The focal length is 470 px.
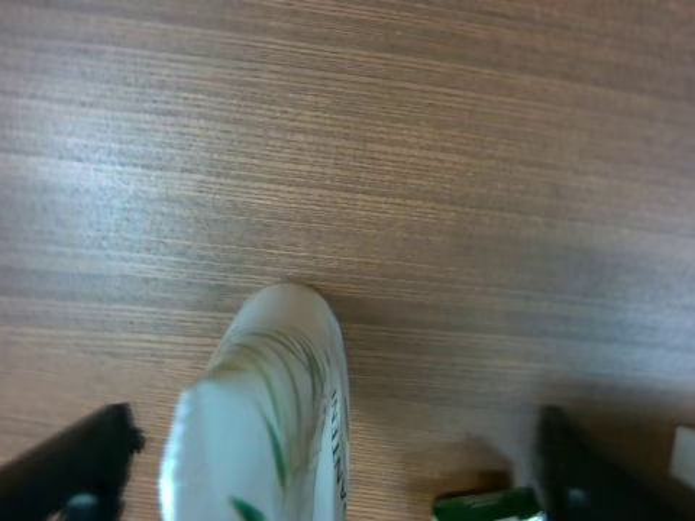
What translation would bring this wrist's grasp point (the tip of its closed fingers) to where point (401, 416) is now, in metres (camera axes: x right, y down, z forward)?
(0.033, 0.051, 0.161)

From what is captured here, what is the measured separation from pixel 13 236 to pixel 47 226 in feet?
0.06

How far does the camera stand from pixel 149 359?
0.24 metres

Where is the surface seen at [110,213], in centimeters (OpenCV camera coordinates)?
(-12.0, -2.4, 23.4)

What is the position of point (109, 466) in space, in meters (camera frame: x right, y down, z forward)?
(-0.044, 0.038, 0.085)

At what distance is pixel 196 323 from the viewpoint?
0.796 feet

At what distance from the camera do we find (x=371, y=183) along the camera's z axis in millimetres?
245

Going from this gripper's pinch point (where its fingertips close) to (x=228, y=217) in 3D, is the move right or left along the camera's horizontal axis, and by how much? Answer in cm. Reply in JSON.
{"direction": "left", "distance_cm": 5.8}

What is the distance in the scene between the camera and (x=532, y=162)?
252 millimetres

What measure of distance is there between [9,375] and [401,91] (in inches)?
9.83

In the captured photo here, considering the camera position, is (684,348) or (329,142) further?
(684,348)

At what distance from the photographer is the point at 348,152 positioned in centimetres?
24.3

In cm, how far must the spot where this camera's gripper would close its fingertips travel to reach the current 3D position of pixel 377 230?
16.1

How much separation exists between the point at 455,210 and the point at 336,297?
0.255 ft

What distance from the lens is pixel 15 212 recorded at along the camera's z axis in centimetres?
23.0

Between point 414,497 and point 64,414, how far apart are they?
193 millimetres

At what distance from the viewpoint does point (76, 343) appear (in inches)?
9.36

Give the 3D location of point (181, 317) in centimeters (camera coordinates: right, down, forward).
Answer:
(-8.6, 3.0, 24.2)

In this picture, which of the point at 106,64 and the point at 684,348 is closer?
the point at 106,64

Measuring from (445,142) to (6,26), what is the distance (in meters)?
0.23

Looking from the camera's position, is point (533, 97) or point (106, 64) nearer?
point (106, 64)

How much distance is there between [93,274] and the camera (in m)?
0.24

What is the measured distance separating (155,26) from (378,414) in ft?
0.76

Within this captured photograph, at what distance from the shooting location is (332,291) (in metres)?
0.25

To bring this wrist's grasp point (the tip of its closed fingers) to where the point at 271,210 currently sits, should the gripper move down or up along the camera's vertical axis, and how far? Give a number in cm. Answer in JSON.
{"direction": "up", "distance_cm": 6.0}
